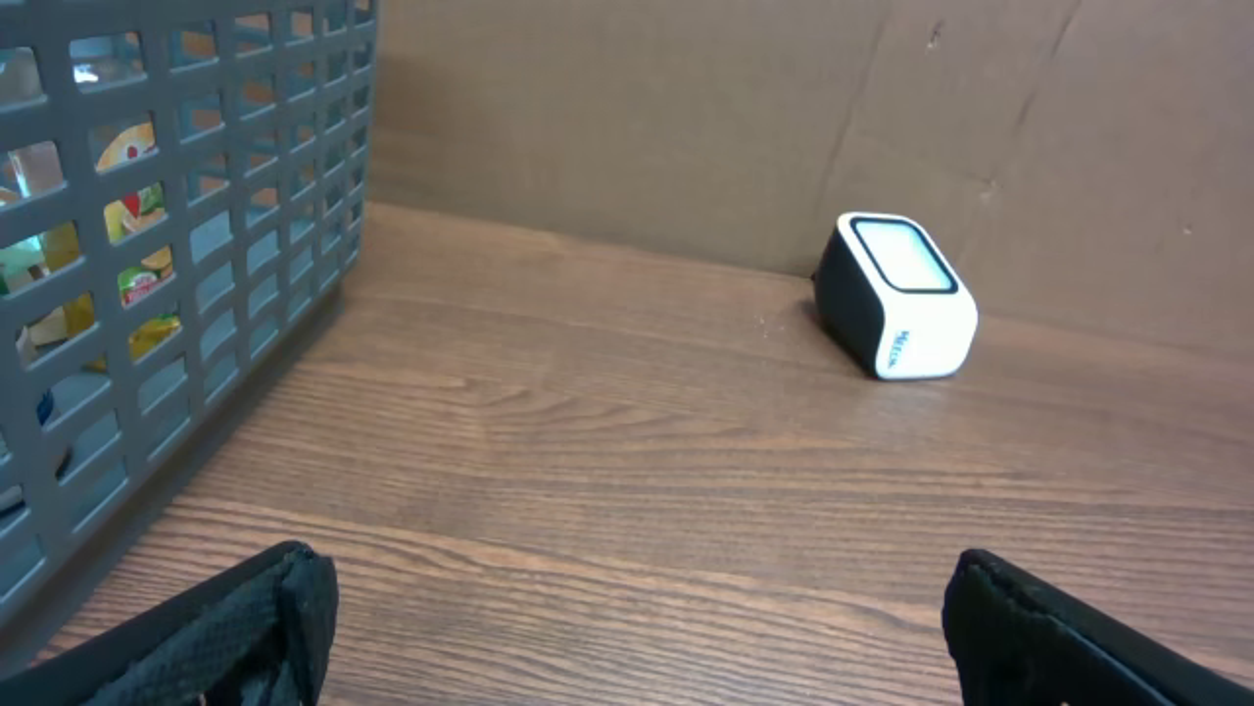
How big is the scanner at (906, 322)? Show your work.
Actual size ≈ 14.6 cm
Edges: (835, 224), (945, 376)
Size in the image = √((945 - 835)² + (376 - 224)²) = 188 px
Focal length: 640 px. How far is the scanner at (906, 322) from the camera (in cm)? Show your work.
Distance = focal length · actual size / size in the image = 640 · 14.6 / 188 = 49.7 cm
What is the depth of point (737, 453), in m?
0.381
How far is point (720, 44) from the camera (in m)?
0.527
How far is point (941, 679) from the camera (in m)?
0.275
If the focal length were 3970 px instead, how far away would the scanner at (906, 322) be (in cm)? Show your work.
Distance = focal length · actual size / size in the image = 3970 · 14.6 / 188 = 308.3 cm
